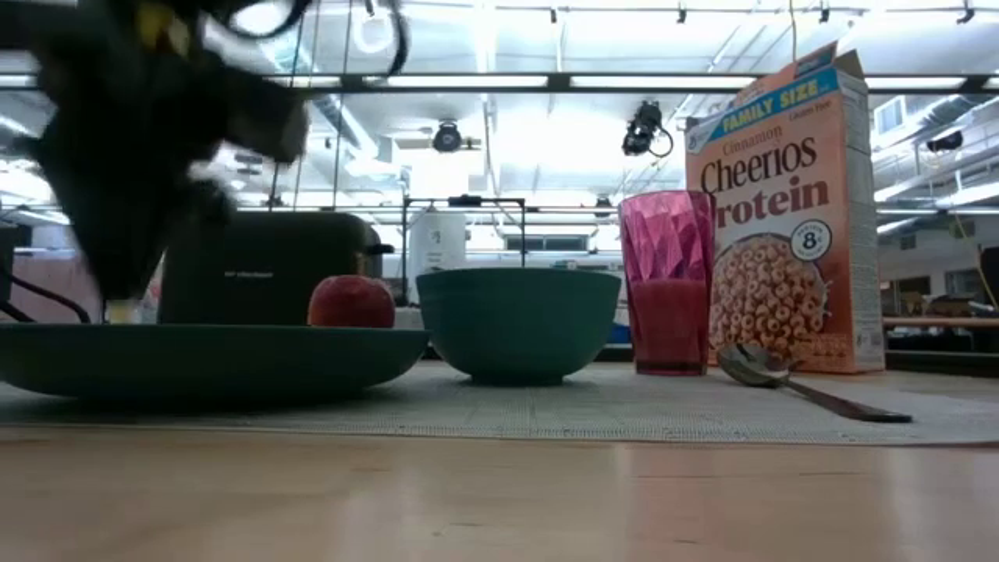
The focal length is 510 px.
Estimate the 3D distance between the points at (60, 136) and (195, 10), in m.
0.117
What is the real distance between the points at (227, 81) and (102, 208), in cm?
8.6
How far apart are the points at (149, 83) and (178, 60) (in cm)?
4.8
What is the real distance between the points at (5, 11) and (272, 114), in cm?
10.3
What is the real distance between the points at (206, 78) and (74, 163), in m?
0.072
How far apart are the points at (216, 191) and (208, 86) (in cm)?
8.3
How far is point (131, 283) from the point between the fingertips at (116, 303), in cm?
1.3
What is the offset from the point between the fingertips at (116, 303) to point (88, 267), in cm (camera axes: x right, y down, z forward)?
-0.6, -1.7, -1.0
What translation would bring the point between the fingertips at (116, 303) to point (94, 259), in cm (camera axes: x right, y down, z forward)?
-0.3, -2.1, -0.9
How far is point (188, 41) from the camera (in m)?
0.272
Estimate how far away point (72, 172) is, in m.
0.235
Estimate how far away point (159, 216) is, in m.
0.270
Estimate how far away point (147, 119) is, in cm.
23.8
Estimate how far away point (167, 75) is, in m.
0.252
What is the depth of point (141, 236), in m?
0.249
